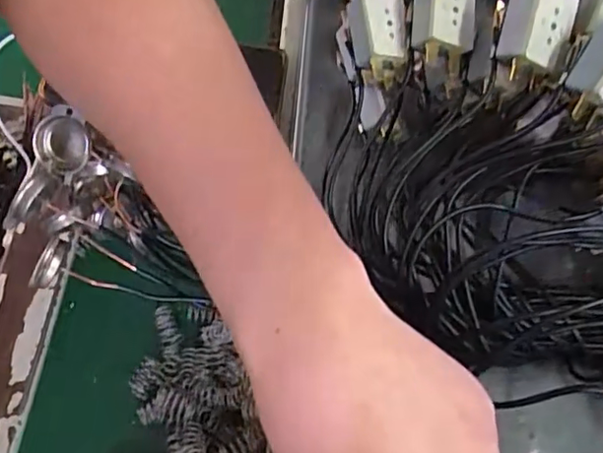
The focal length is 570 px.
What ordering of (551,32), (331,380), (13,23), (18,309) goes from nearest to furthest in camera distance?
(331,380) < (13,23) < (551,32) < (18,309)

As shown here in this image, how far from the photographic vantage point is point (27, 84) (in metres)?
0.73

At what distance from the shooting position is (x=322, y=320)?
0.20 m

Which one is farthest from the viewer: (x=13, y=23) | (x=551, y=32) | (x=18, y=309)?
(x=18, y=309)

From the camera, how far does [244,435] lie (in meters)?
0.29

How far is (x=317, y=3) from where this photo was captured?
425mm

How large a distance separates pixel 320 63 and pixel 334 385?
274mm

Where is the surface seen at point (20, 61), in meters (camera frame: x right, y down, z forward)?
(-0.368, -0.215, 0.705)

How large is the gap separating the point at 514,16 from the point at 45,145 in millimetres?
230

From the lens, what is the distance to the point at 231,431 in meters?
0.30

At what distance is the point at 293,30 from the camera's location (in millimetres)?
443

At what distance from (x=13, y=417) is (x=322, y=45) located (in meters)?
0.31

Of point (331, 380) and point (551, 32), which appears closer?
point (331, 380)

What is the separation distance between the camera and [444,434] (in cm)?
20.6

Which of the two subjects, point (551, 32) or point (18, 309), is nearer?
point (551, 32)

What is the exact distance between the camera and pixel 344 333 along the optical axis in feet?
0.67

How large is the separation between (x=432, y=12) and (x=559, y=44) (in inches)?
2.48

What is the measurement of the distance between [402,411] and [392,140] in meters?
0.18

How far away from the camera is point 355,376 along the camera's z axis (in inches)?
7.90

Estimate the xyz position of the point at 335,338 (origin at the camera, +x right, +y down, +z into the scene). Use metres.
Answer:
(0.011, 0.037, 0.202)

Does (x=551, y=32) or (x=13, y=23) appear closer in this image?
(x=13, y=23)

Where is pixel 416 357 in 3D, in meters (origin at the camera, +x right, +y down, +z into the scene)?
(0.040, 0.046, 0.216)

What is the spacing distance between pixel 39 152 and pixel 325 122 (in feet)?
0.65
